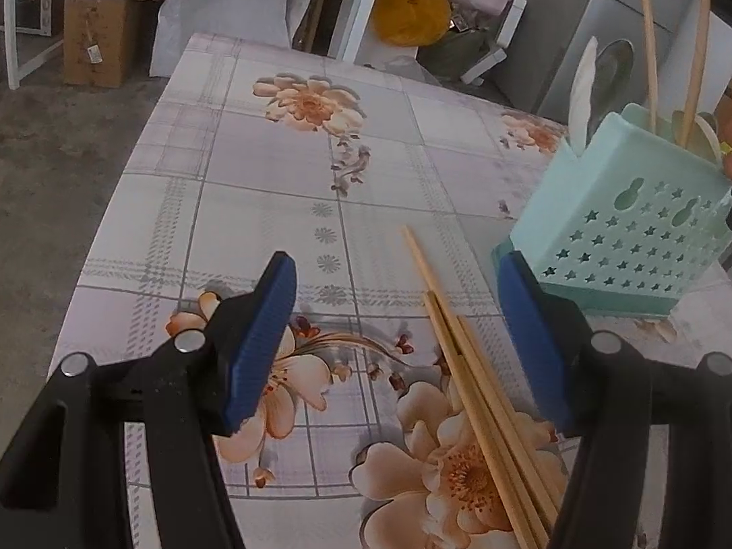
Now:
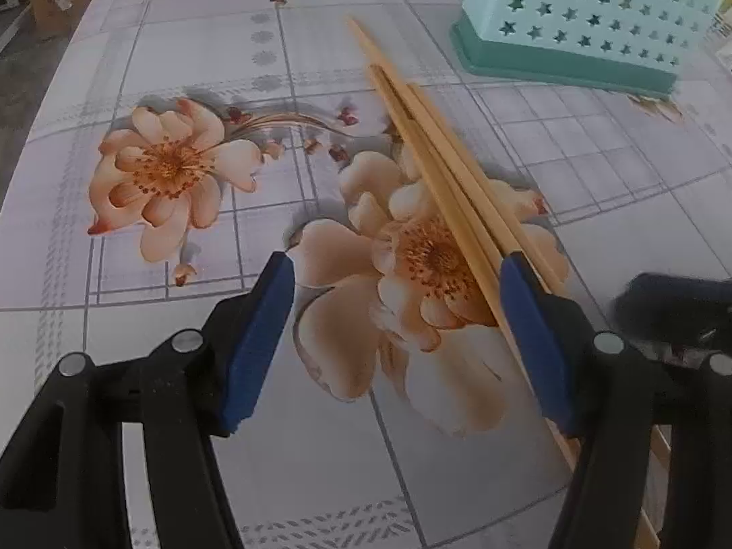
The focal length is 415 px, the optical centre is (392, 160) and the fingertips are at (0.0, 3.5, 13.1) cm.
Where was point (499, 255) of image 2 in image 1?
[521, 482]
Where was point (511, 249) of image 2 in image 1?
[530, 476]
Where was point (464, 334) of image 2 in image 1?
[488, 538]
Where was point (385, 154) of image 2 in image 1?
[435, 385]
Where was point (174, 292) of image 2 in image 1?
[254, 492]
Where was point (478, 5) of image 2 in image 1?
[529, 247]
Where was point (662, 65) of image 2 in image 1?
[668, 293]
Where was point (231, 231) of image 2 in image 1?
[305, 444]
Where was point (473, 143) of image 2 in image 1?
[505, 377]
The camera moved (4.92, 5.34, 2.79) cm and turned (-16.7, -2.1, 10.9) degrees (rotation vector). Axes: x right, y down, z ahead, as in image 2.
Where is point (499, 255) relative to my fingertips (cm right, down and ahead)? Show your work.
In image 1: (521, 482)
Lens distortion: too large to triangulate
Depth ~ 15.2 cm
Right of the camera ~ 4.1 cm
Down from the camera ~ 3.6 cm
Offset = (right, down, depth) - fingertips = (4.1, 3.6, 15.2) - (0.0, 3.5, 13.1) = (4.1, 0.1, 2.1) cm
If I closed now, would that point be between the fingertips? no
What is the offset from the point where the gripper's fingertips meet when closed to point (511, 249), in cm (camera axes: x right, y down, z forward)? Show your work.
In image 1: (530, 476)
Lens distortion: too large to triangulate
Depth ~ 15.4 cm
Right of the camera ~ 4.6 cm
Down from the camera ~ 3.5 cm
Offset = (right, down, depth) - fingertips = (4.6, 3.5, 15.4) - (0.0, 3.5, 13.1) = (4.6, 0.0, 2.3) cm
If I closed now, would that point be between the fingertips? no
